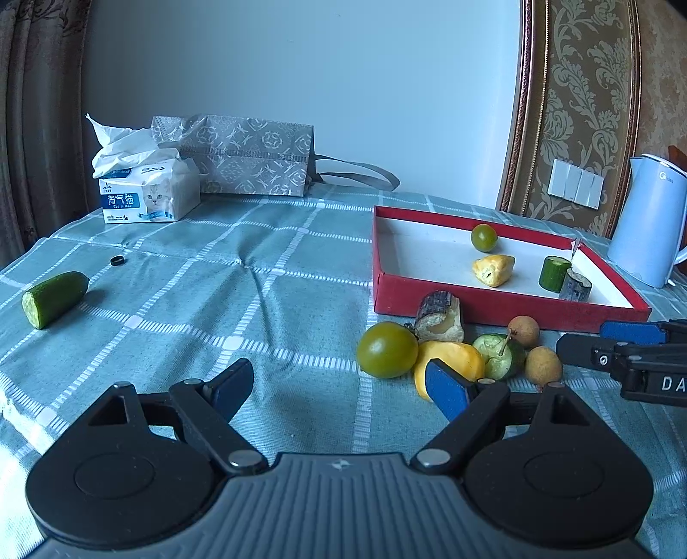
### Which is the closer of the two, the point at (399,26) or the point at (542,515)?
The point at (542,515)

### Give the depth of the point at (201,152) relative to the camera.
~45.0 cm

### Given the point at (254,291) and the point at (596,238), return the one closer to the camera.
The point at (254,291)

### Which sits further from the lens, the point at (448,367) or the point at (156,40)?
The point at (156,40)

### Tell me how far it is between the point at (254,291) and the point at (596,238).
~72.7 cm

